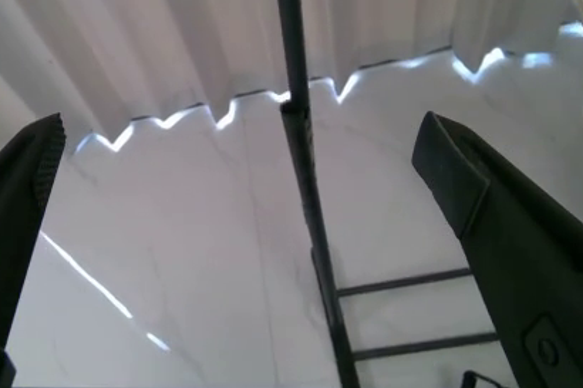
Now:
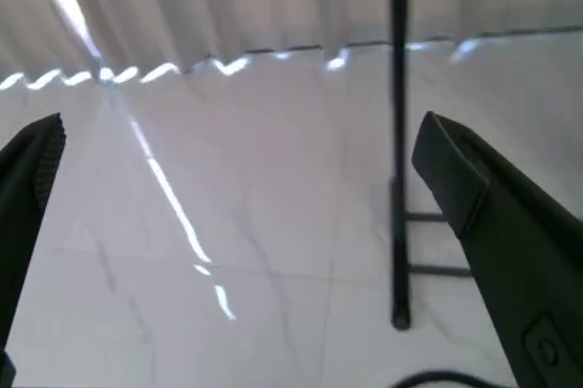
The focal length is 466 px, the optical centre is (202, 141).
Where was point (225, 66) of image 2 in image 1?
[112, 141]
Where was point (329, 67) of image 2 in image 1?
[220, 125]
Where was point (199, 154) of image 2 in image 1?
[103, 256]
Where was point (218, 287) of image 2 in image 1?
out of view
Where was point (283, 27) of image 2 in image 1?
[163, 91]
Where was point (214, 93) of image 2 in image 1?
[102, 173]
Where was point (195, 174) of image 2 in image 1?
[103, 283]
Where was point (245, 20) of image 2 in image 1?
[120, 91]
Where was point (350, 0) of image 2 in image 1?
[227, 55]
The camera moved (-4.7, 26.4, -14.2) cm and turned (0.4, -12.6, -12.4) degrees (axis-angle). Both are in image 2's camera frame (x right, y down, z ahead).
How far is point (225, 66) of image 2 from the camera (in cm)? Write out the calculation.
Same point in image 1: (112, 141)
Lens distortion: small
Without the rotation = (112, 141) rotated by (-0.4, 12.6, 12.4) degrees = (217, 136)
Disparity in y = 136 − 66 = 70 px
Pixels from centre = 136 − 141 = -5 px
Depth = (focal length × move down − pixels from centre × move ahead) ÷ disparity = (466 × 26.4 − (-5) × (-14.2)) ÷ 70 = (12302.4 − 71) ÷ 70 = 12231.4 ÷ 70 = 174.7 cm
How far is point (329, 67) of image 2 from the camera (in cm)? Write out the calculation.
Same point in image 1: (220, 125)
Lens distortion: small
Without the rotation = (220, 125) rotated by (-0.4, 12.6, 12.4) degrees = (327, 143)
Disparity in y = 143 − 67 = 76 px
Pixels from centre = 143 − 141 = 2 px
Depth = (focal length × move down − pixels from centre × move ahead) ÷ disparity = (466 × 26.4 − 2 × (-14.2)) ÷ 76 = (12302.4 − (-28.4)) ÷ 76 = 12330.8 ÷ 76 = 162.2 cm
